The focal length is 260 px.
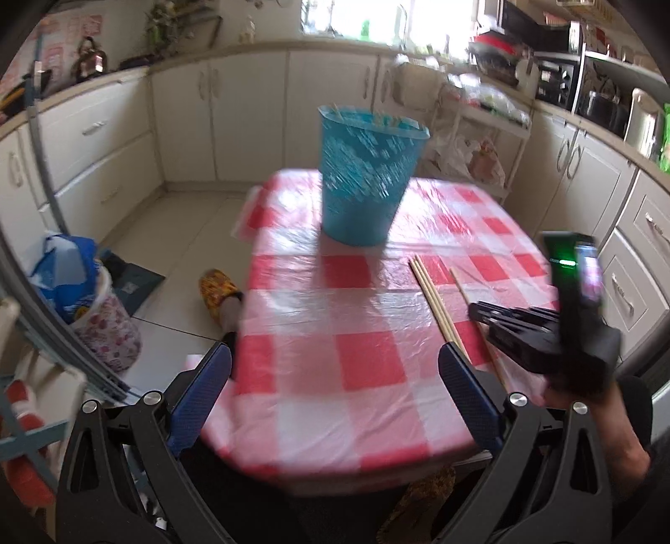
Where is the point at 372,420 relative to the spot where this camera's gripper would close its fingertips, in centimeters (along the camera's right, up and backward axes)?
(3.0, -8.2, -4.6)

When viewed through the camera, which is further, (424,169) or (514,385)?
(424,169)

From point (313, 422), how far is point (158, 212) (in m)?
1.392

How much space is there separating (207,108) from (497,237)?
1.279 metres

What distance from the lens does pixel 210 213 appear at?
1.142 metres

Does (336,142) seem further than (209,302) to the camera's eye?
No

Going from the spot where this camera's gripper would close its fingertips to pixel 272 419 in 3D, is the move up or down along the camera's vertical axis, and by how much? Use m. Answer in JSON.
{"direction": "down", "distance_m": 0.077}

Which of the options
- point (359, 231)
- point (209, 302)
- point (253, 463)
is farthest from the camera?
point (209, 302)

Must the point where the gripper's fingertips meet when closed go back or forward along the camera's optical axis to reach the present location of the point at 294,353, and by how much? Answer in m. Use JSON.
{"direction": "forward", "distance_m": 0.085}

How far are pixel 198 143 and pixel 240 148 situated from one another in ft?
0.824

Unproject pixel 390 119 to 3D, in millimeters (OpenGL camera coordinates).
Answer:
(81, 215, -312)

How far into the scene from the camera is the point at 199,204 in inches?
47.06

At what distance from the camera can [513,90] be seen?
0.736m

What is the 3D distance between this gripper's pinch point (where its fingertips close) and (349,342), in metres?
0.107

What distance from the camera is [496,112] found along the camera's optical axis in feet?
2.099

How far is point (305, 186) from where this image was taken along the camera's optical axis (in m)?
0.449

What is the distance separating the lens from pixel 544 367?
129 millimetres

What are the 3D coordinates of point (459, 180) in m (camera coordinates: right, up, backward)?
(0.482, 0.351, -0.859)

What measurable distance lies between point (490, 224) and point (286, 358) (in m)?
0.454

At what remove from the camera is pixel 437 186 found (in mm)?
535

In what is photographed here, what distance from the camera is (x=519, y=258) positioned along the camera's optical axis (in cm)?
37.0

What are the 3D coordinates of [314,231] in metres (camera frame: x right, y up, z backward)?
(-0.026, 0.056, -0.356)

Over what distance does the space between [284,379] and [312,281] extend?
0.120 meters

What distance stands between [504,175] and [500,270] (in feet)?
2.648

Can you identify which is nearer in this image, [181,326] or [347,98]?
[181,326]

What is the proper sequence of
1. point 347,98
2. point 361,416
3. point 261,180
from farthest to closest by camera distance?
1. point 261,180
2. point 347,98
3. point 361,416

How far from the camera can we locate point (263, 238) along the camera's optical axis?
1.090ft
